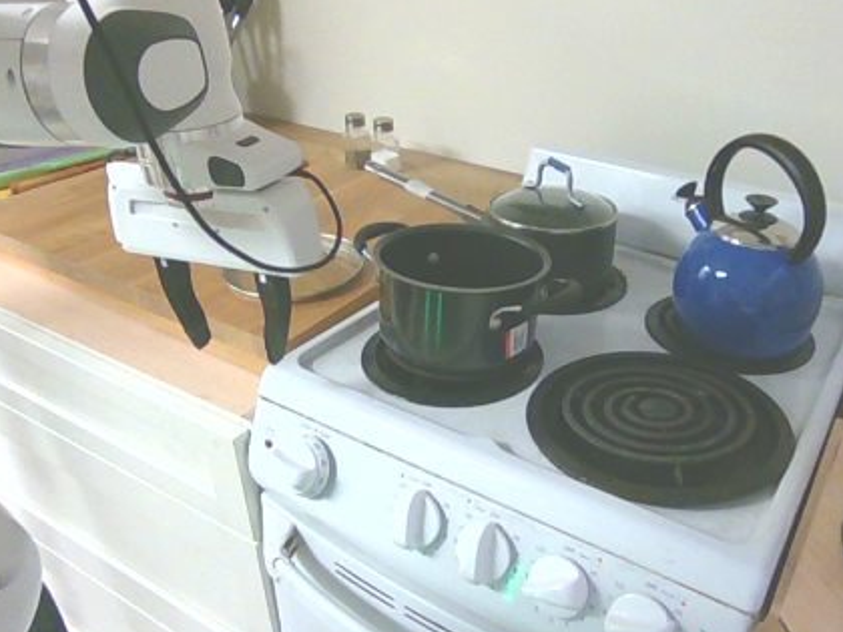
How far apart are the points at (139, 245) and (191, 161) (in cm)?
13.7
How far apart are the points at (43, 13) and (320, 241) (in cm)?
24.8
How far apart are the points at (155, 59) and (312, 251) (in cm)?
19.2
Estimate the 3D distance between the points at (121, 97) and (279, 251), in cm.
17.6
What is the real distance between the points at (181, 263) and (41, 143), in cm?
18.6
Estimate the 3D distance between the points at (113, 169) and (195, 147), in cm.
13.7
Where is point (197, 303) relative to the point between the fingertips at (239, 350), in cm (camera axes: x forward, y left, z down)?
-0.3, 3.8, -4.3
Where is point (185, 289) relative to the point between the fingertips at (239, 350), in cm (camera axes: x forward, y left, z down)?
-1.9, 4.3, -5.5
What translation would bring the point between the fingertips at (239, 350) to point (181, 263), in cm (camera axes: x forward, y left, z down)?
-2.8, 4.3, -7.8
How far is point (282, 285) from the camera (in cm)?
68.0
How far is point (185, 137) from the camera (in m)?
0.601
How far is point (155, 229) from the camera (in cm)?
68.1
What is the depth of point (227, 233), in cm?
65.0
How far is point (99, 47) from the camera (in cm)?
48.5
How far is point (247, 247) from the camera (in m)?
0.648
